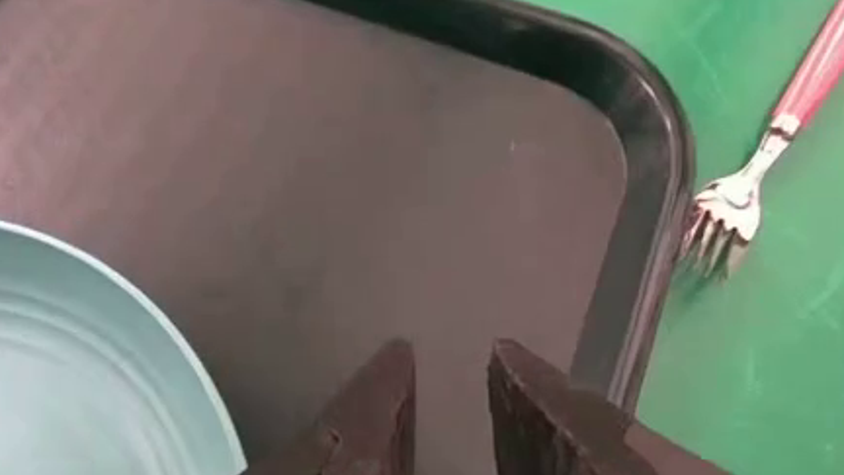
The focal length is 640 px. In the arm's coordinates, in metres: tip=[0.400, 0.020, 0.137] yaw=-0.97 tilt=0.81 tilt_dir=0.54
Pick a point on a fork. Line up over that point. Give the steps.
Fork: pixel (725, 217)
Going straight down, the gripper lands at: (403, 468)
Gap right in the image ≈ 0.132 m
Gap up in the image ≈ 0.095 m
Image right, in the arm's axes = (cos(yaw), sin(yaw)) = (cos(-0.97), sin(-0.97)) = (0.565, -0.825)
Image up, in the arm's axes = (-sin(yaw), cos(yaw)) = (0.825, 0.565)
Move = gap right × image right + gap up × image up = 0.132 × (0.565, -0.825) + 0.095 × (0.825, 0.565) = (0.153, -0.055) m
Goal = tip + move = (0.400, 0.020) + (0.153, -0.055) = (0.553, -0.035) m
Length of the move = √(0.153² + (-0.055)²) = 0.163 m
Lined up before moving (within 0.02 m)? 0.163 ≥ 0.02, so no
